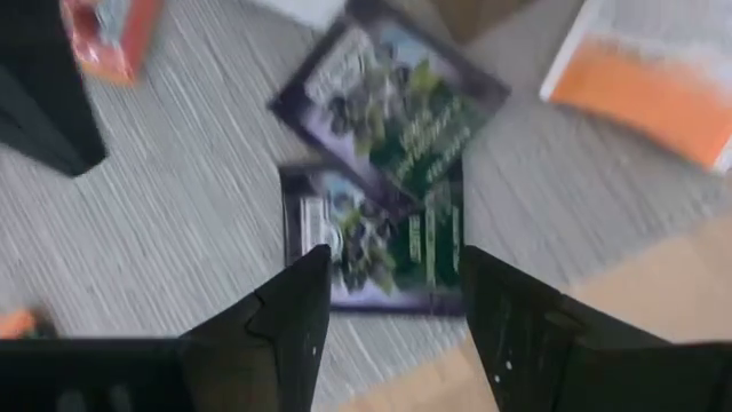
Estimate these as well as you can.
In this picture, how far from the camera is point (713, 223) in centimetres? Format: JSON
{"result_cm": 13.1}

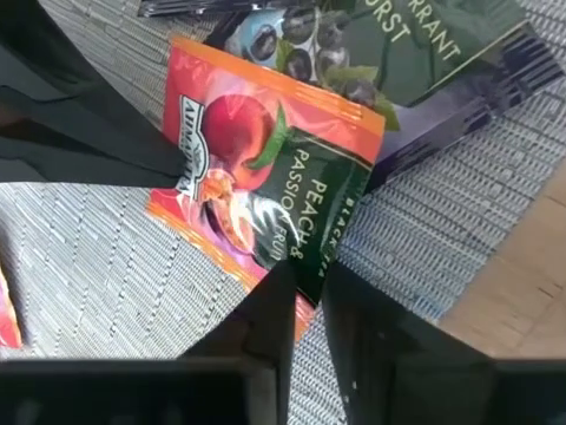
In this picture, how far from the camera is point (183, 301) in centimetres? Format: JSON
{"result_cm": 14.0}

